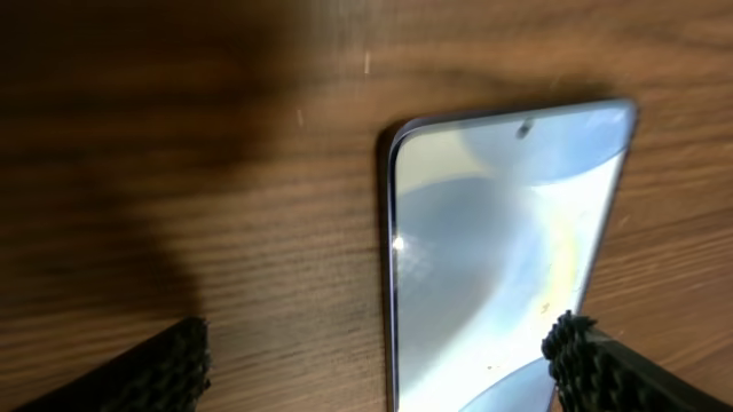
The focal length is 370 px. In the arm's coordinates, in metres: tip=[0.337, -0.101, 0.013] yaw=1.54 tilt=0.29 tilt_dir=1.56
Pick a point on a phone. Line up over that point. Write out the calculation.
Phone: at (497, 179)
Spot straight below the gripper: (344, 286)
Gap right in the picture ≈ 0.045 m
Gap up in the picture ≈ 0.032 m
Picture right, in the arm's axes = (cos(yaw), sin(yaw)) = (cos(1.54), sin(1.54)) = (0.031, 1.000)
Picture up, in the arm's axes = (-sin(yaw), cos(yaw)) = (-1.000, 0.031)
Move = gap right · picture right + gap up · picture up = 0.045 · (0.031, 1.000) + 0.032 · (-1.000, 0.031) = (-0.031, 0.046) m
Goal = tip + move = (0.337, -0.101) + (-0.031, 0.046) = (0.306, -0.055) m
Length of the move = √((-0.031)² + 0.046²) = 0.055 m
Lined up already (within 0.02 m)? 0.055 ≥ 0.02, so no
